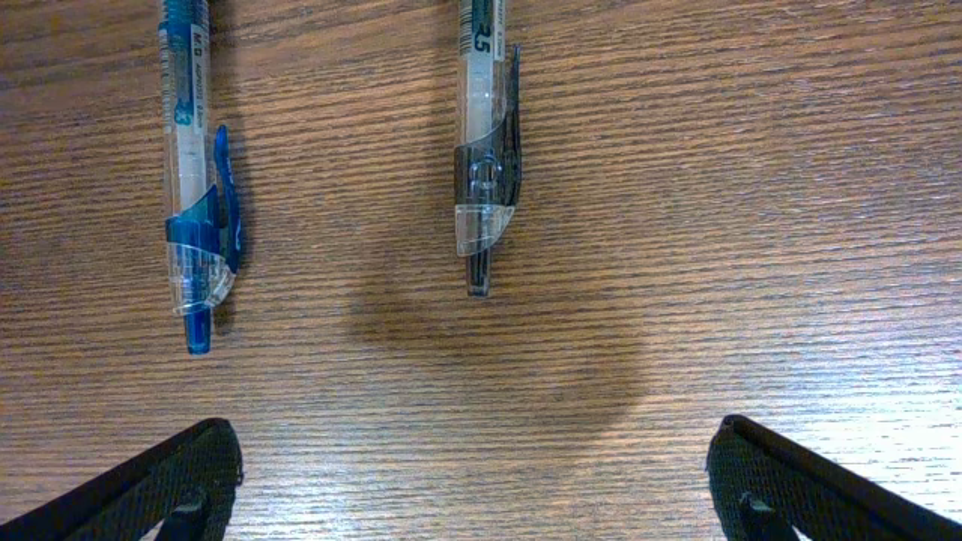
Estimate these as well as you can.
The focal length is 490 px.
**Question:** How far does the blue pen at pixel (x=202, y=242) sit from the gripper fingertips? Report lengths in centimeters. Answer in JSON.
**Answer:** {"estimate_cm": 8.0}

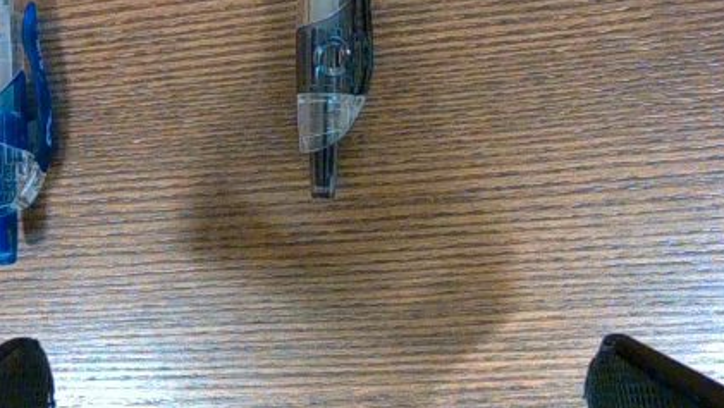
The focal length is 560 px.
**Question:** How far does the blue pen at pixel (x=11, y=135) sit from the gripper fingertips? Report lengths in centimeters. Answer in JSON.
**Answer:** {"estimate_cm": 8.0}

